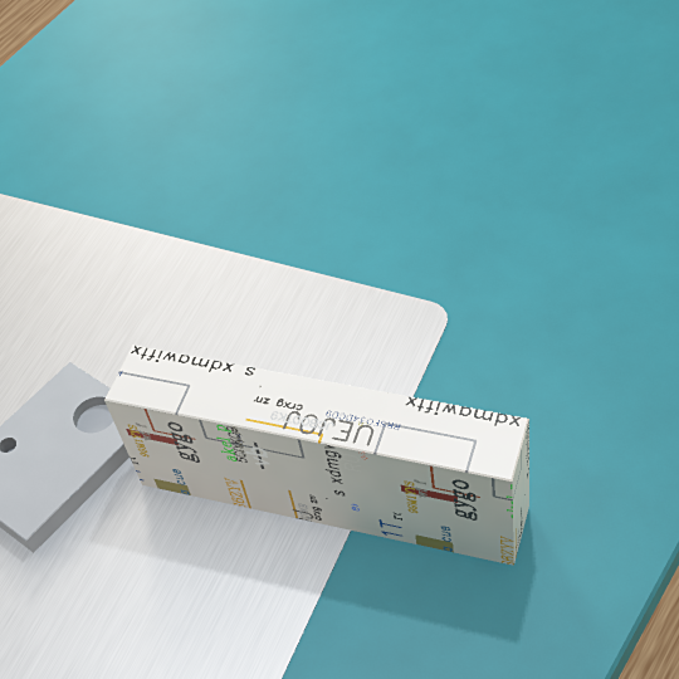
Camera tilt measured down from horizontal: 51 degrees
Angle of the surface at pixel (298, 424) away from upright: 90 degrees
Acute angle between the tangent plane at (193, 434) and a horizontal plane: 90 degrees
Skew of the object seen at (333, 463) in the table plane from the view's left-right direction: 18 degrees
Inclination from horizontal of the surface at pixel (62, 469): 0 degrees
